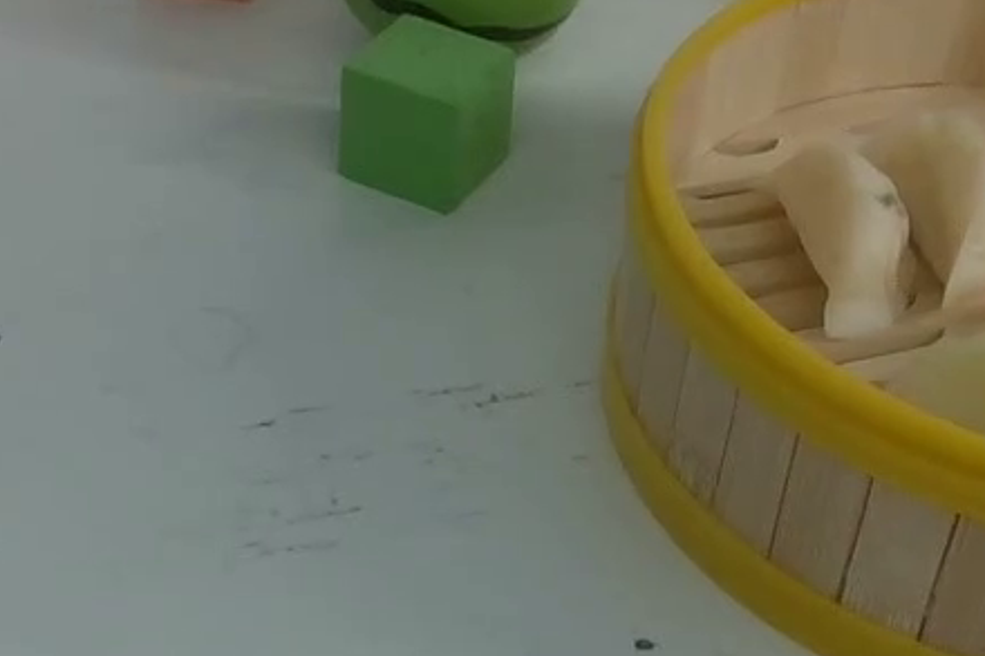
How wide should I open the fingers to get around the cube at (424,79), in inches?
1.9

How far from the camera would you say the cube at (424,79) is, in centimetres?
52.5

